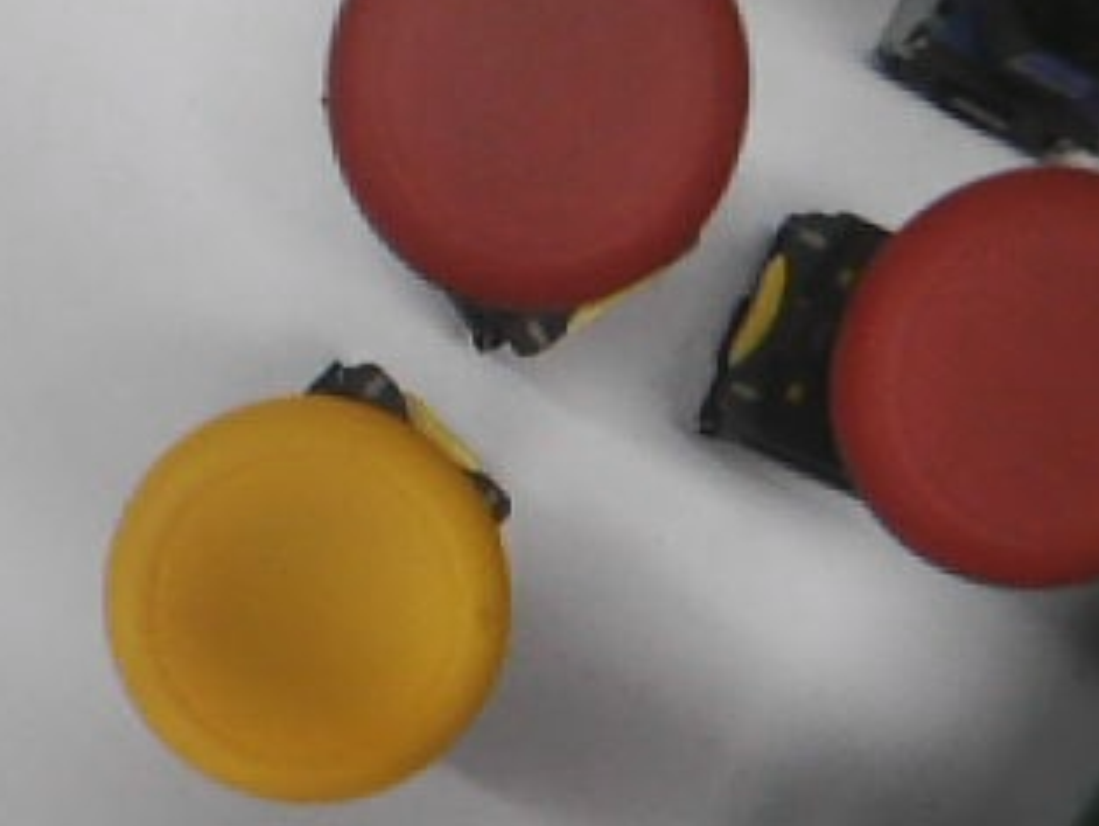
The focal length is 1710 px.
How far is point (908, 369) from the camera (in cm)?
15.8
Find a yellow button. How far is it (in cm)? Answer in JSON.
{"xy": [306, 565], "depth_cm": 15.9}
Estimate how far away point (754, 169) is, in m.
0.228
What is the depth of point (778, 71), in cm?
22.6
